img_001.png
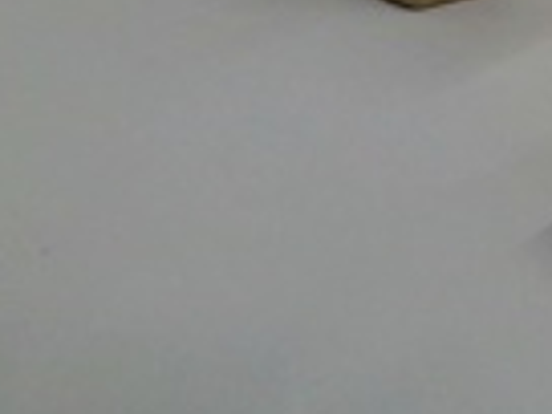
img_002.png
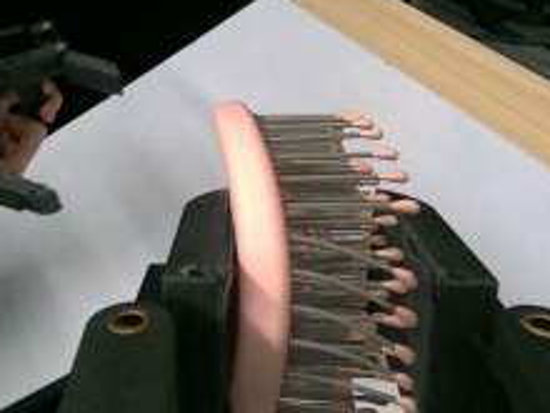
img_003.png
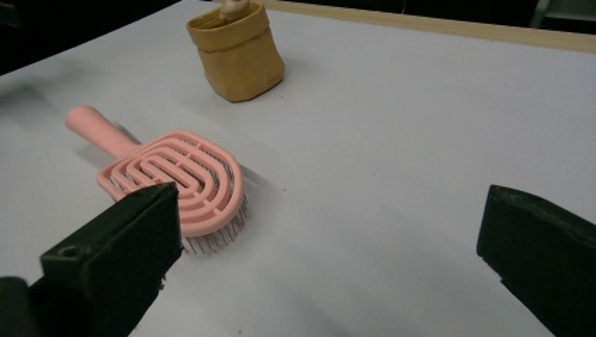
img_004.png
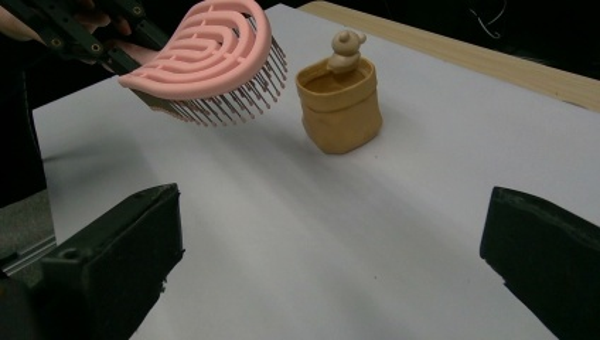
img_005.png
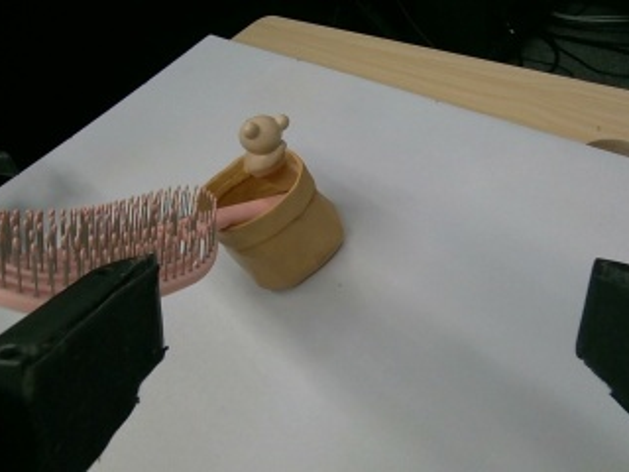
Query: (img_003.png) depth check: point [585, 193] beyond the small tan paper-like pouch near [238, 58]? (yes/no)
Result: No
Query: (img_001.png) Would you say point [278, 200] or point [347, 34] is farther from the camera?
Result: point [347, 34]
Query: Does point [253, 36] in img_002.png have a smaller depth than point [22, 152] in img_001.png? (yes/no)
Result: No
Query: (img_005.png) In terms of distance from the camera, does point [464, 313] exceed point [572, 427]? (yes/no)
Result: Yes
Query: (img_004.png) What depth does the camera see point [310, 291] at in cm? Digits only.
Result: 23.5
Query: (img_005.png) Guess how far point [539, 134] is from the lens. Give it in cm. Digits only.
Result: 33.2
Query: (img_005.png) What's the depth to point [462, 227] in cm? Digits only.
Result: 30.2
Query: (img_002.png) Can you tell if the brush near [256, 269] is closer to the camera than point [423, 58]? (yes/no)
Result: Yes
